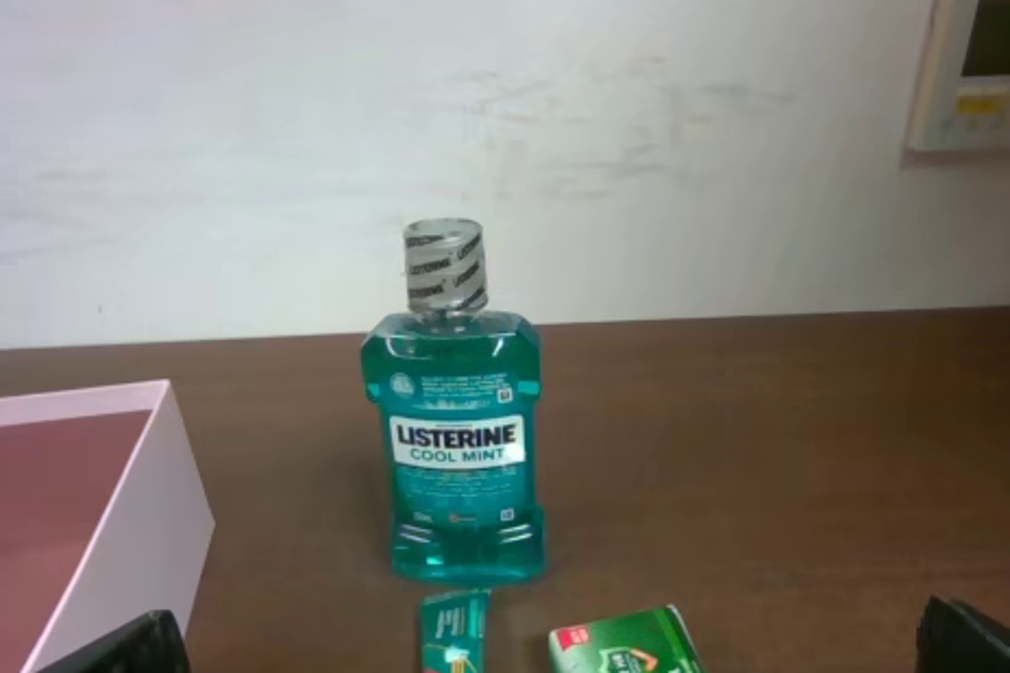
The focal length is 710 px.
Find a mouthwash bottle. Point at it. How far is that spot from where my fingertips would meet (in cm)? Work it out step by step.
Where the fingertips would meet: pixel (523, 649), depth ~ 9.5 cm
Mouthwash bottle: pixel (456, 414), depth ~ 31.0 cm
Forward = object depth - fingertip depth = 31.0 - 9.5 = 21.5 cm
Right of the fingertips ~ -3.0 cm
Down from the fingertips ~ -2.4 cm
Total distance = sqrt(forward**2 + right**2 + down**2) = sqrt(21.5**2 + (-3.0)**2 + (-2.4)**2) = 21.8 cm
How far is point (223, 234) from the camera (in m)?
0.59
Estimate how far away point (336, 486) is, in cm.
42.9
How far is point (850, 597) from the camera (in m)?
0.34
